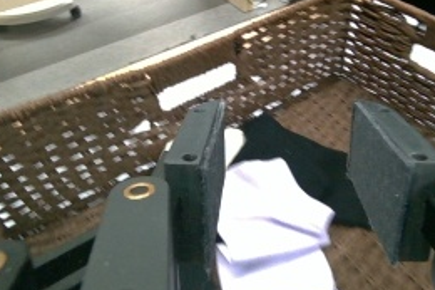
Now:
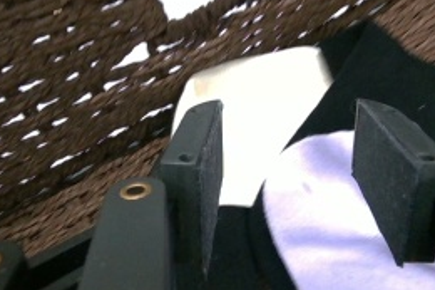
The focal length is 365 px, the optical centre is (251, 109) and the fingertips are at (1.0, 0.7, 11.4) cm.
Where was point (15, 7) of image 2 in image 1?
[98, 98]
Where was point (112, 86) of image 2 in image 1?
[129, 143]
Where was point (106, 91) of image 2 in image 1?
[126, 145]
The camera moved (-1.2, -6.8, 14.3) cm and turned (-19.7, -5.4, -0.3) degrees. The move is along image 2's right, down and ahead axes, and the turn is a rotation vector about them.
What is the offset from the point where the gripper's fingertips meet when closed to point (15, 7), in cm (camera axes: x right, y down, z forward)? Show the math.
In image 1: (98, 98)
Lens distortion: small
Corrected for the turn = (98, 98) rotated by (19.7, 5.4, 0.3) degrees = (128, -32)
Shift in x = 128 − 15 = 113 px
Pixels from centre = 128 − 251 = -123 px
Depth = (focal length × move right − pixels from centre × move ahead) ÷ shift = (365 × (-1.2) − (-123) × 14.3) ÷ 113 = (-438 − (-1758.9)) ÷ 113 = 1320.9 ÷ 113 = 11.7 cm
Right of the camera = (x − centre x) × depth ÷ focal length = (15 − 251) × 11.7 ÷ 365 = -7.6 cm
Down from the camera = (y − centre y) × depth ÷ focal length = (7 − 109) × 11.7 ÷ 365 = -3.3 cm
Offset = (right, down, depth) − fingertips = (-7.6, -3.3, 11.7) − (1.0, 0.7, 11.4) = (-8.6, -4.0, 0.3) cm
Between the fingers? no
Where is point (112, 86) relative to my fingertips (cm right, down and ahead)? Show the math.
In image 1: (129, 143)
Lens distortion: small
Corrected for the turn = (129, 143) rotated by (19.7, 5.4, 0.3) degrees = (164, 16)
Shift in y = 16 − 86 = -70 px
Pixels from centre = 16 − 109 = -93 px
Depth = (focal length × move down − pixels from centre × move ahead) ÷ shift = (365 × (-6.8) − (-93) × 14.3) ÷ (-70) = (-2482 − (-1329.9)) ÷ (-70) = -1152.1 ÷ (-70) = 16.5 cm
Right of the camera = (x − centre x) × depth ÷ focal length = (112 − 251) × 16.5 ÷ 365 = -6.3 cm
Down from the camera = (y − centre y) × depth ÷ focal length = (86 − 109) × 16.5 ÷ 365 = -1.0 cm
Offset = (right, down, depth) − fingertips = (-6.3, -1.0, 16.5) − (1.0, 0.7, 11.4) = (-7.3, -1.7, 5.1) cm
Between the fingers? no
